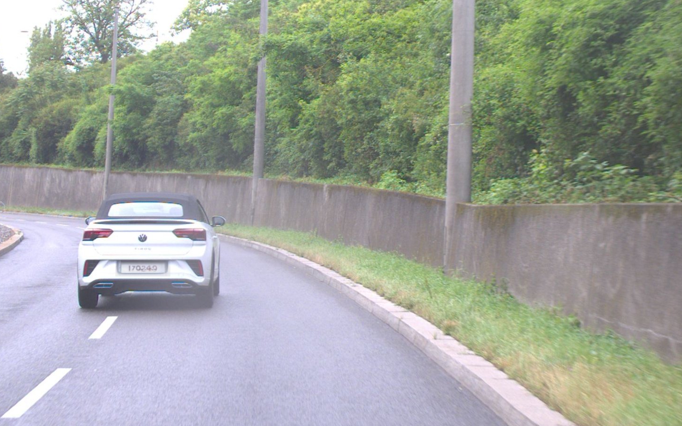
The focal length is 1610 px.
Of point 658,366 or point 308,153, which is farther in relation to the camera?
point 308,153

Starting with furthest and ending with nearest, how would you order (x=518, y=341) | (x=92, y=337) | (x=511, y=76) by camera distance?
(x=511, y=76), (x=92, y=337), (x=518, y=341)

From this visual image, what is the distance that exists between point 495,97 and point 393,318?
20.2 feet

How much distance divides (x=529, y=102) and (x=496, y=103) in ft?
1.65

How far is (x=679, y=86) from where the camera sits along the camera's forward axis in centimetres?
1544

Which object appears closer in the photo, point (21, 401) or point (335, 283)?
point (21, 401)

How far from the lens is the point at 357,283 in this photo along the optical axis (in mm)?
24906

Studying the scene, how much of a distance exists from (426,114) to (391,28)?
31.0ft

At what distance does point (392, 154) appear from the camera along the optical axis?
40.0m

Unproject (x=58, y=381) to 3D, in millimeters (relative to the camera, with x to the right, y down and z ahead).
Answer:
(-2234, 1329, 12748)

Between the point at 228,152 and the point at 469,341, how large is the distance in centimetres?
6028

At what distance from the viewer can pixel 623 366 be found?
39.2 feet

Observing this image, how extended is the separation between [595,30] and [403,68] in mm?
24001

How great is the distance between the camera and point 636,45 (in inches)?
692

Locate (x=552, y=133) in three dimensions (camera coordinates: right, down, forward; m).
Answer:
(3.17, -1.18, 24.19)

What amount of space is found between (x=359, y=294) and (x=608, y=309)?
9.20 meters

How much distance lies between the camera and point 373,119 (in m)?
42.1

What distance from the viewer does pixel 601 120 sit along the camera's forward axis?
19563mm

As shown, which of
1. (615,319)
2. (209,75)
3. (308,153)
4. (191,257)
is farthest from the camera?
(209,75)

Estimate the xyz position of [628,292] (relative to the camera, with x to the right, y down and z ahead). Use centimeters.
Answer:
(253, 70, 1425)

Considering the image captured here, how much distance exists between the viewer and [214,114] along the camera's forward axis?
73.9 metres

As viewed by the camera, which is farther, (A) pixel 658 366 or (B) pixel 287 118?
(B) pixel 287 118

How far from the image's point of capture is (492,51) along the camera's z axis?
28.2 m
